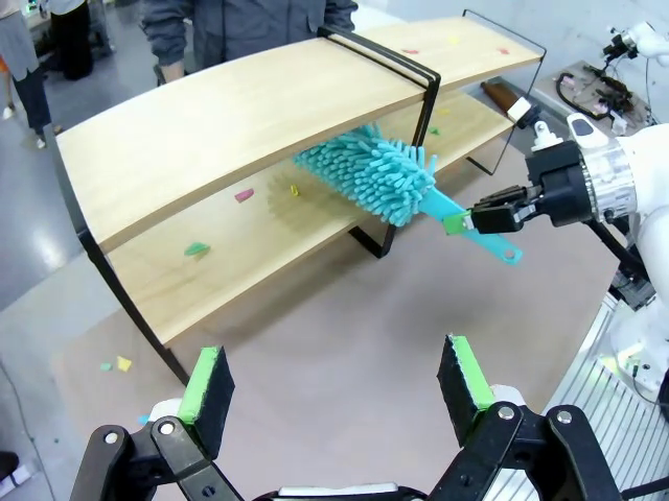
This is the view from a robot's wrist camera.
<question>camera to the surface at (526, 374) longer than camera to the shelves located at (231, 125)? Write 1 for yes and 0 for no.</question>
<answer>1</answer>
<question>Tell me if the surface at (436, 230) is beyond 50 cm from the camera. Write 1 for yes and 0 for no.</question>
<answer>1</answer>
